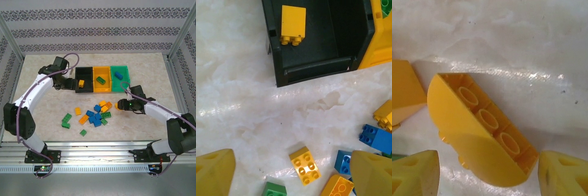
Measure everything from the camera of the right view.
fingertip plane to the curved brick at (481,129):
1.8 cm
